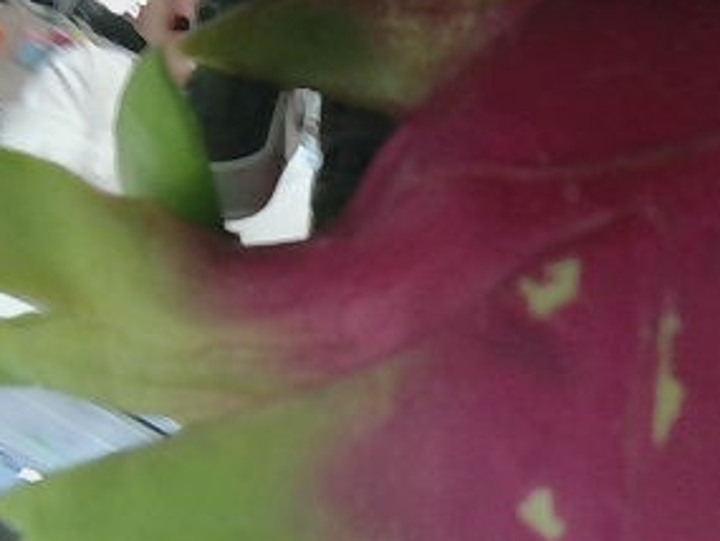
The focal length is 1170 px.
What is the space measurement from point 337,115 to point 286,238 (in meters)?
0.01

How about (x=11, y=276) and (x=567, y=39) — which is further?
(x=11, y=276)

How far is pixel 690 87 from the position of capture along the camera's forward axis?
0.303ft

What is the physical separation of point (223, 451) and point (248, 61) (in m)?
0.04

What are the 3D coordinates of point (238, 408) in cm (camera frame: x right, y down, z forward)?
(-1.2, 1.3, 11.3)

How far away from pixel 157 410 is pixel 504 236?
42 millimetres

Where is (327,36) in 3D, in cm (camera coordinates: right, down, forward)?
(-0.3, -2.3, 11.3)

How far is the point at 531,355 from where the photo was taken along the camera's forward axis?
0.315ft

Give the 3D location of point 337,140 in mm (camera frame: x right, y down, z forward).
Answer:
(-2, -13, 118)

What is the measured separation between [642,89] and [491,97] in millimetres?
13

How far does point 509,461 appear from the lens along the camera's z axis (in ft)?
0.32

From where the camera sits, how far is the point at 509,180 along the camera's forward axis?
0.10m

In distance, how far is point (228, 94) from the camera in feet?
0.45

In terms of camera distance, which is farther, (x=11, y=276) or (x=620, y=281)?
(x=11, y=276)

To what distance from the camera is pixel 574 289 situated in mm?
95

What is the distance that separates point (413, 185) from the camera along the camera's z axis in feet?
0.34

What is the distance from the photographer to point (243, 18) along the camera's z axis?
119mm

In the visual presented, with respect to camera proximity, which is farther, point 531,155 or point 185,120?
point 185,120

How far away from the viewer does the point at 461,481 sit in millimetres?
101

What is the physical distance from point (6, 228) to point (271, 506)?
0.142 ft

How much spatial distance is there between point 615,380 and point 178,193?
5.5 centimetres
